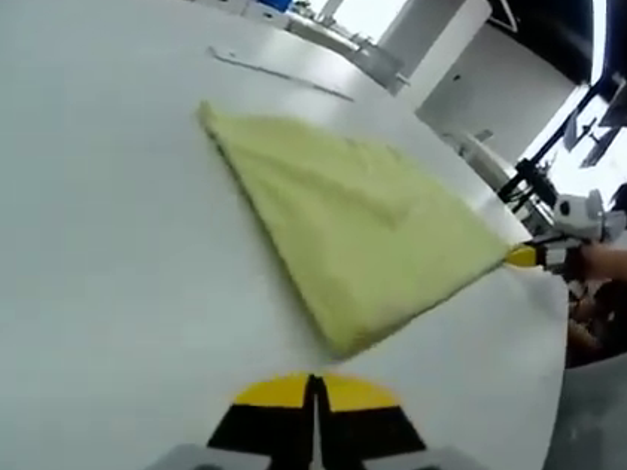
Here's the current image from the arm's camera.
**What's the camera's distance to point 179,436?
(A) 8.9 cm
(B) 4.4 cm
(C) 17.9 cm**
A

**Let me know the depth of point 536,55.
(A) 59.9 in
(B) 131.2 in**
B

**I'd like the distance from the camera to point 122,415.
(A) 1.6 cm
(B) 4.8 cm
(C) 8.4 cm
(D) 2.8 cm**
C

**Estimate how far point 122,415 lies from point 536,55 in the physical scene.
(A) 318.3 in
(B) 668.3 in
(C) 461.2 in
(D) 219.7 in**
D

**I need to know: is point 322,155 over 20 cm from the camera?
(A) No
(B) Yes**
B

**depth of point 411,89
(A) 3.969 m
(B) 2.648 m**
A

